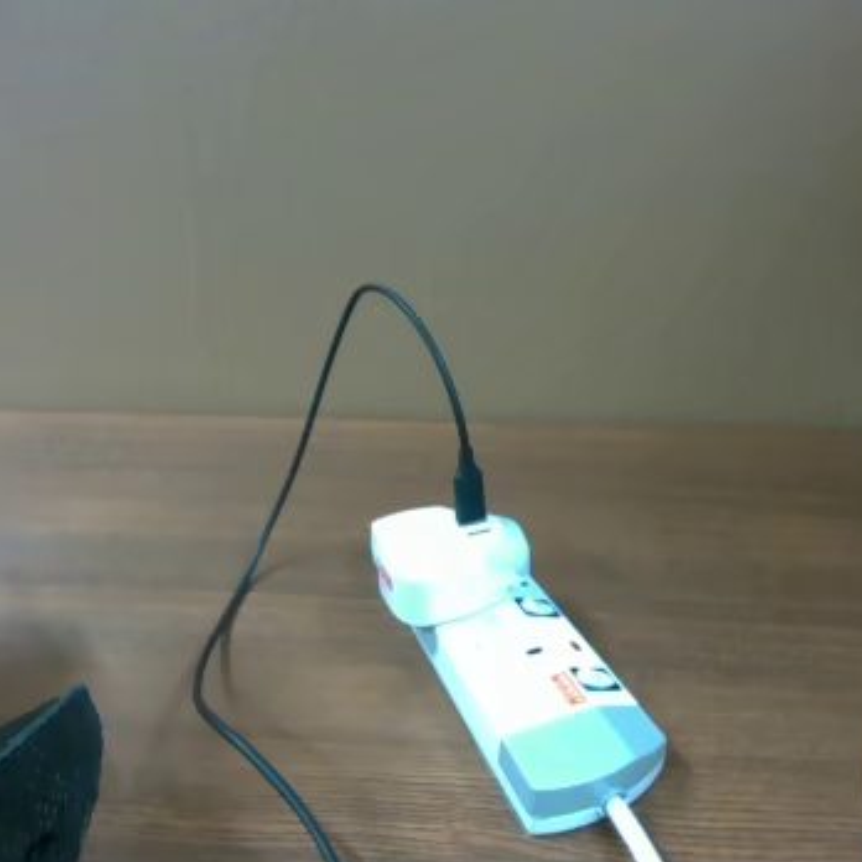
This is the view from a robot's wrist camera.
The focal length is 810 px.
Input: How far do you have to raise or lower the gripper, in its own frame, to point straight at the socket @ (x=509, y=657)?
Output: Down 15.9 centimeters.
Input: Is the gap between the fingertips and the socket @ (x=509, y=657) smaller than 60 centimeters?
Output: Yes.
